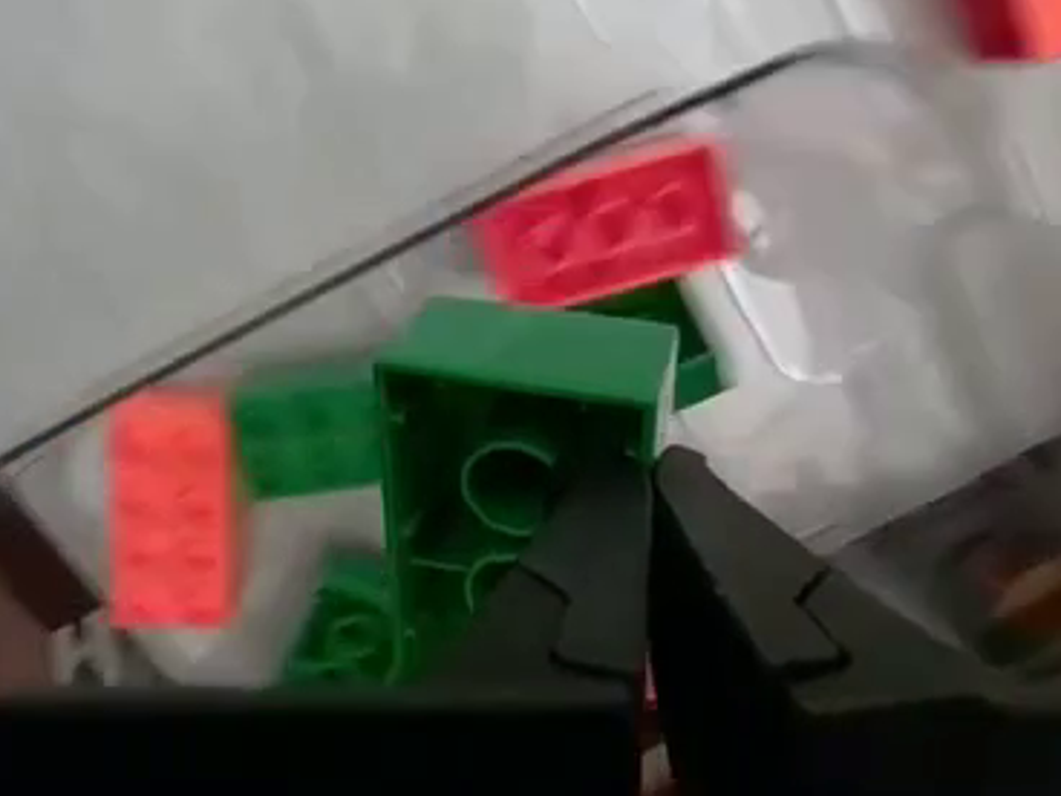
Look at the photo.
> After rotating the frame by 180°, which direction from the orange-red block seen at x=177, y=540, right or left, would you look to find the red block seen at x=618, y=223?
left
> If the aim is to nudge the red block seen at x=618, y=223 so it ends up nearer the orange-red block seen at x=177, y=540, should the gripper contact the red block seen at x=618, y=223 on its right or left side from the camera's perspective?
right
